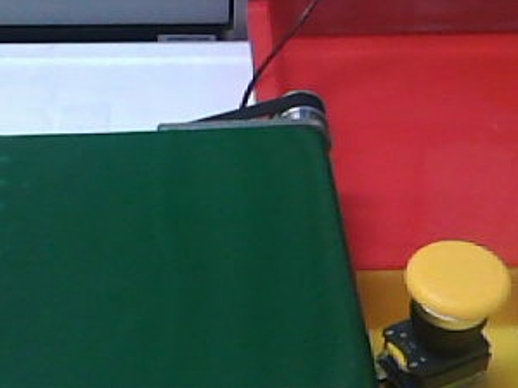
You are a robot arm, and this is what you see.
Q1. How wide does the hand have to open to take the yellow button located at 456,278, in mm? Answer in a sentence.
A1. To grasp the yellow button located at 456,278, the gripper must open about 37 mm.

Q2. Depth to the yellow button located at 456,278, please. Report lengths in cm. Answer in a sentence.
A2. Looking through the camera, the yellow button located at 456,278 is about 31.6 cm away.

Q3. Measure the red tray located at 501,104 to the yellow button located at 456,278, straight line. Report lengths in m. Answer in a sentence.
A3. The segment joining the red tray located at 501,104 and the yellow button located at 456,278 has a length of 0.239 m.

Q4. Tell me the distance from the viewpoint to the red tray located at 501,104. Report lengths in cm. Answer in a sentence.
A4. Seen from the camera, the red tray located at 501,104 lies at a depth of 51.0 cm.

